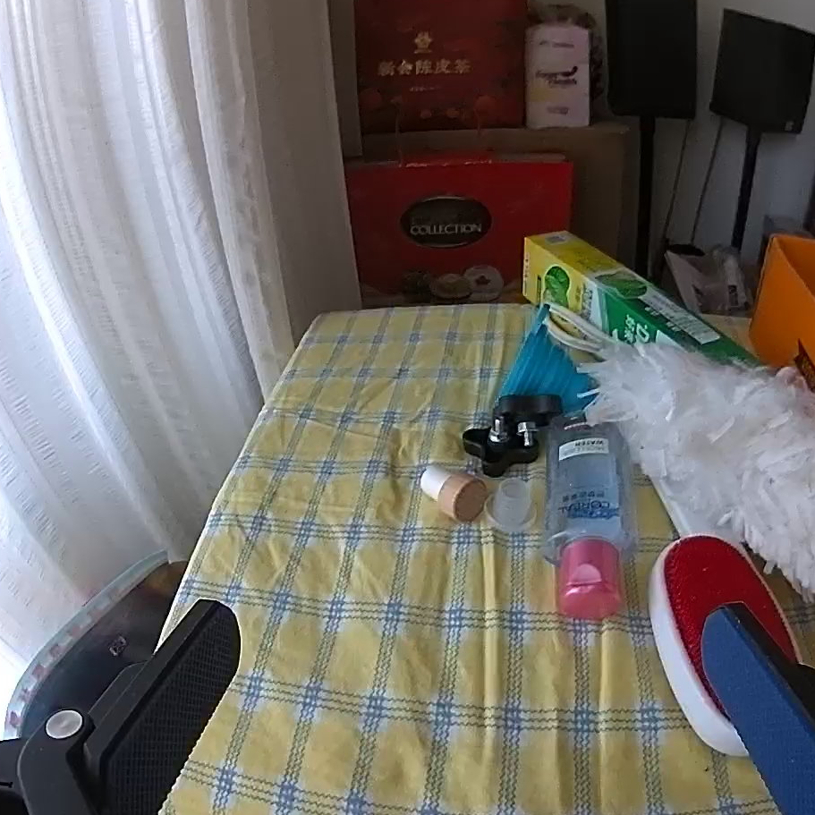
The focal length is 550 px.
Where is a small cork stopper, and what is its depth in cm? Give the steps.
Location: (454, 489)
Edges: (419, 482), (485, 504)
Span in the image = sqrt((485 - 419)^2 + (504 - 482)^2) = 70 px
True span: about 3.8 cm
Distance = focal length * true span / span in the image = 550 * 3.8 / 70 = 29.9 cm
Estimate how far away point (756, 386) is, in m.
0.228
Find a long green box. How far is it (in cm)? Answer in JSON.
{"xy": [640, 302], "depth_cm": 34.5}
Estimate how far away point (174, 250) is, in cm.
37.0
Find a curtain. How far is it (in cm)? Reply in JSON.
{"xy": [71, 186], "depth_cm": 29.1}
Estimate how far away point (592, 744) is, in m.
0.199
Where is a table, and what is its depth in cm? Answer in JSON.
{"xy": [383, 722], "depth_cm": 21.0}
